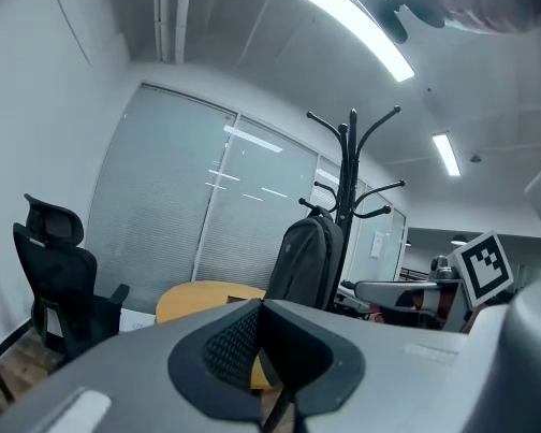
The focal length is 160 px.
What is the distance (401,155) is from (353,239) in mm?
1984

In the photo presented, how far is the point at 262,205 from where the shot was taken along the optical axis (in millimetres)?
1684

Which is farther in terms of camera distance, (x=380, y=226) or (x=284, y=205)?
(x=380, y=226)

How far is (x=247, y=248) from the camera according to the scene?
161.4 cm

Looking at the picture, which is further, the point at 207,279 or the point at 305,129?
the point at 305,129

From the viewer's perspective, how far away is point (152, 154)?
1204 millimetres

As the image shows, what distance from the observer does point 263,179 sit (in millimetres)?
1687

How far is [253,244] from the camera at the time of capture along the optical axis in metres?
1.643

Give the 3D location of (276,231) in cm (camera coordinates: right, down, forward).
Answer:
(6.6, 16.4, 175.7)

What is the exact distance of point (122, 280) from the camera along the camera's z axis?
3.522 ft

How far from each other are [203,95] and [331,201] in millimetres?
1970

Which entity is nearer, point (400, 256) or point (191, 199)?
point (191, 199)

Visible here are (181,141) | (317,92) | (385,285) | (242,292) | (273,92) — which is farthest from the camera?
(317,92)

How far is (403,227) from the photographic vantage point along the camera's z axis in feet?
10.964

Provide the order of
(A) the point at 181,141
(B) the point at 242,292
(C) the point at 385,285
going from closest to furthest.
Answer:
(C) the point at 385,285 → (B) the point at 242,292 → (A) the point at 181,141

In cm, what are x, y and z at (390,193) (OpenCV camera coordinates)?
(249.6, -48.5, 298.4)

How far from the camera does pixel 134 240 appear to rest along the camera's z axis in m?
1.140

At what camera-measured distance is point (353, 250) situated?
241.8cm

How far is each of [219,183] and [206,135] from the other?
0.493 metres

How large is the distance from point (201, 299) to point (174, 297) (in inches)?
6.48

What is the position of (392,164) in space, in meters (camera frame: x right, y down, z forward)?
(2.586, -1.104, 2.956)

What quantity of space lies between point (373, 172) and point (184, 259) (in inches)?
126.07

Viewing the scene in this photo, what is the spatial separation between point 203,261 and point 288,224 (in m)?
0.989
